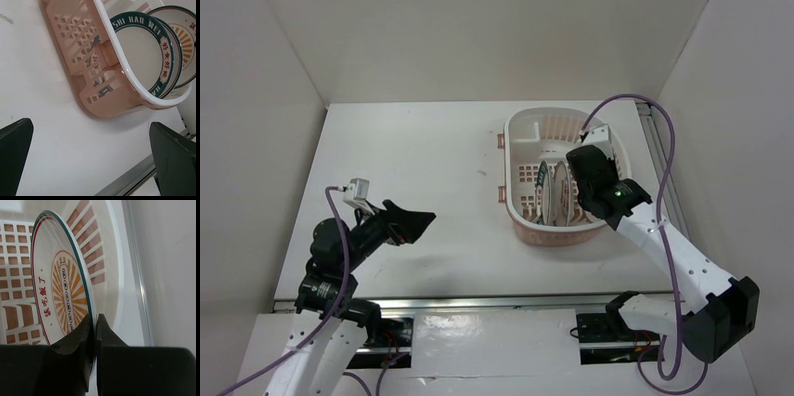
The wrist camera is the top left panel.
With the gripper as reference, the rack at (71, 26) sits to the left.
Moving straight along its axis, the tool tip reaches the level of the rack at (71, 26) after 309mm.
